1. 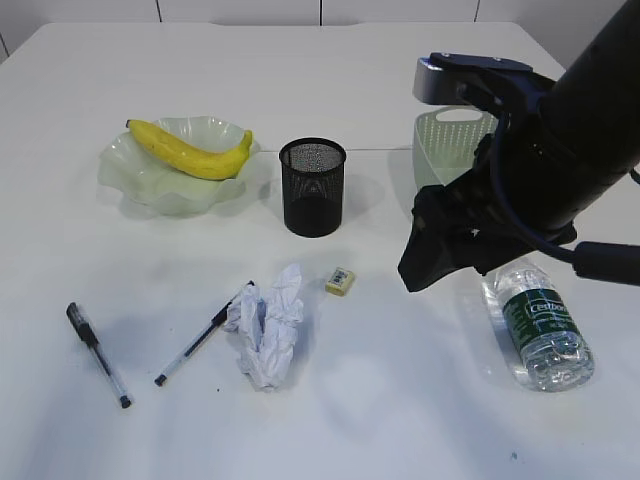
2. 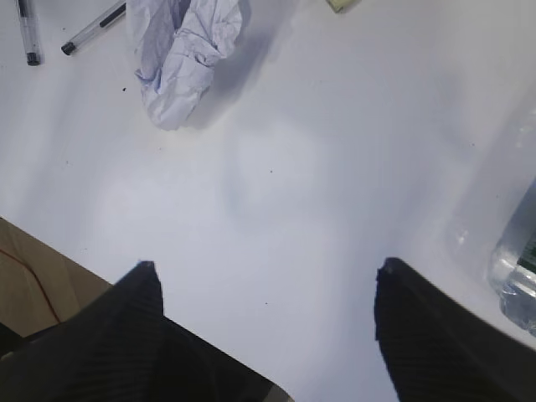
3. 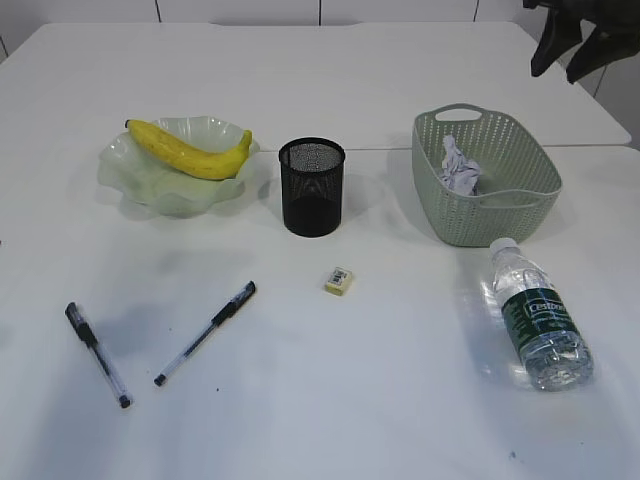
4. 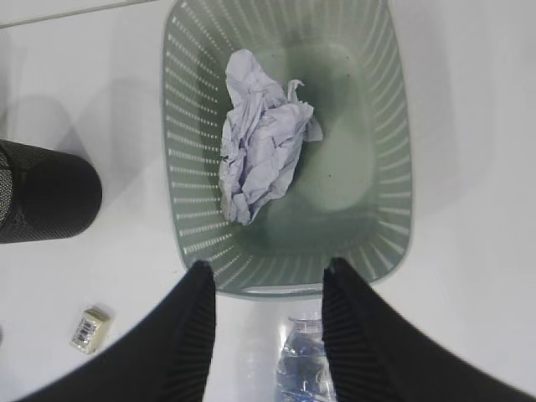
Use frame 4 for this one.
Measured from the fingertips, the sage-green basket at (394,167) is 19.0 centimetres away.
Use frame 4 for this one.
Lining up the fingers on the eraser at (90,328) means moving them 15.0 centimetres to the left and 19.0 centimetres down.
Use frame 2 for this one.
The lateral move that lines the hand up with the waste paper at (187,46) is 4.7 centimetres to the left.
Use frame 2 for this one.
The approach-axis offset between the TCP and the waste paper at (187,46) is 18.1 centimetres.
